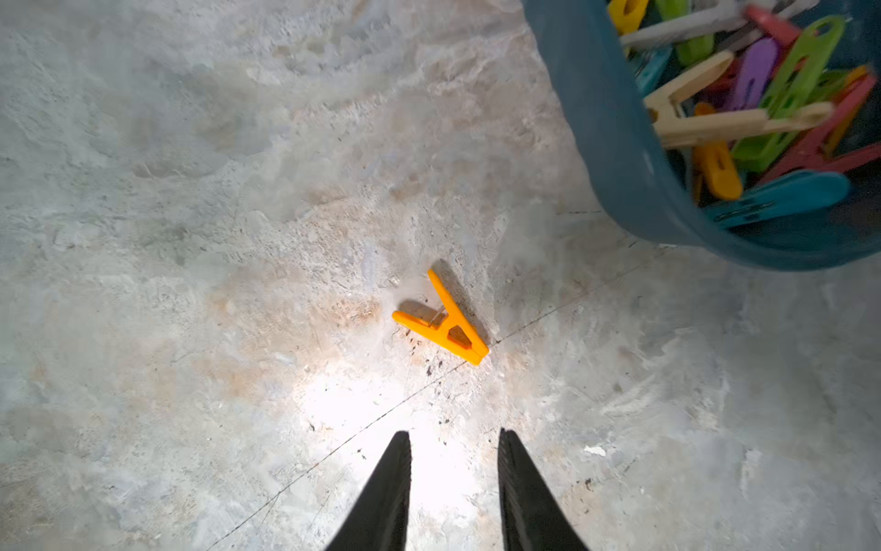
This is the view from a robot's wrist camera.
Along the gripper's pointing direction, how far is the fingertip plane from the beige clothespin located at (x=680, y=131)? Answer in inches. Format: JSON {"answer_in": 3.1}
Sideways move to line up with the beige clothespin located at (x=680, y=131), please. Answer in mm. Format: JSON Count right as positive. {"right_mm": 98}
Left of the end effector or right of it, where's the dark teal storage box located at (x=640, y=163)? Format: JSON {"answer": "right"}
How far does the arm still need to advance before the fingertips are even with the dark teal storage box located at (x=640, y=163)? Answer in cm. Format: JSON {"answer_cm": 3.7}
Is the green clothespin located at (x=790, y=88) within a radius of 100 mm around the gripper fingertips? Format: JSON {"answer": false}
